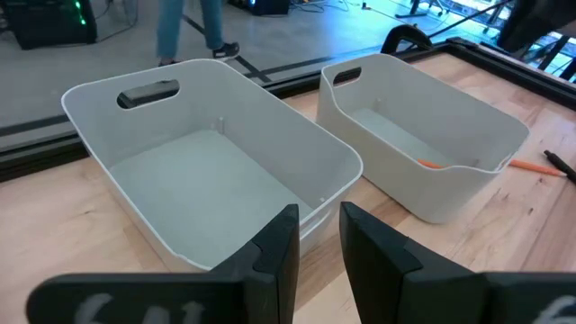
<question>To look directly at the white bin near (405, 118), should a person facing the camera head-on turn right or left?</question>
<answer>left</answer>
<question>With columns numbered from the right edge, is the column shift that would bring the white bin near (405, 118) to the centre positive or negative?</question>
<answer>positive</answer>
